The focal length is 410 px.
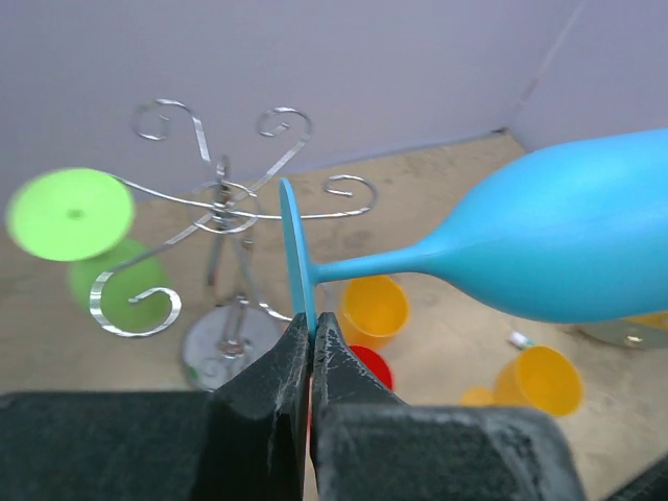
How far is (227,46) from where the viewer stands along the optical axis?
0.583m

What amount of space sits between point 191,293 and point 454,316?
1.420 ft

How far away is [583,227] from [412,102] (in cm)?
76.8

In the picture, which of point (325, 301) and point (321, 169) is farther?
point (321, 169)

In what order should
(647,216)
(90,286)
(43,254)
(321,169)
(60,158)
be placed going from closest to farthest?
(647,216), (43,254), (90,286), (60,158), (321,169)

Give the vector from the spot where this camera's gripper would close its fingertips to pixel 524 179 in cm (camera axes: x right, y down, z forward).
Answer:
(7.8, -5.3, 0.5)

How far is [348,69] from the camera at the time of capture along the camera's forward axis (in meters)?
0.706

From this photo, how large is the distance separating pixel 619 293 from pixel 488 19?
788 millimetres

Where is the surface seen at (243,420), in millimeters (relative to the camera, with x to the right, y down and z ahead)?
(-10, 17, 42)

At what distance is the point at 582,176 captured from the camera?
14.7cm

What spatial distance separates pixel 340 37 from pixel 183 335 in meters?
0.526

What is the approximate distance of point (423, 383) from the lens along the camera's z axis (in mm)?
614

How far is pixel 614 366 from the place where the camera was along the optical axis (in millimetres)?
688

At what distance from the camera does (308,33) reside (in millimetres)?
624

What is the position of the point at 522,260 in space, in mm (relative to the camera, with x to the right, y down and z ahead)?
(66, 2, 145)

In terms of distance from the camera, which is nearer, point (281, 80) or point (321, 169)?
point (281, 80)

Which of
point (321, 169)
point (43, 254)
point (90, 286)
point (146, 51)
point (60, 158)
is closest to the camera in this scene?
point (43, 254)

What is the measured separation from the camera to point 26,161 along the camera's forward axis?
57.8 centimetres

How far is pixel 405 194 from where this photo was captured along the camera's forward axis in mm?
841

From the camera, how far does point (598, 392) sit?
0.655 meters

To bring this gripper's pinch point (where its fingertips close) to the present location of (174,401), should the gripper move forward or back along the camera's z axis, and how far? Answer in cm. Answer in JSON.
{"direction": "back", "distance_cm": 11.5}

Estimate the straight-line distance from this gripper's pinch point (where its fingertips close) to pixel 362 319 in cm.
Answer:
42.0

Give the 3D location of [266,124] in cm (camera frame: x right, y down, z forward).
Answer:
(-12.9, -22.9, 71.7)

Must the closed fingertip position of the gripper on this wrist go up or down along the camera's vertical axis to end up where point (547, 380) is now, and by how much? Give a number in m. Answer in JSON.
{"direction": "down", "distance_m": 0.136}

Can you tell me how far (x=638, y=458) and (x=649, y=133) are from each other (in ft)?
2.141

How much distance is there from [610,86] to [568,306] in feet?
2.946
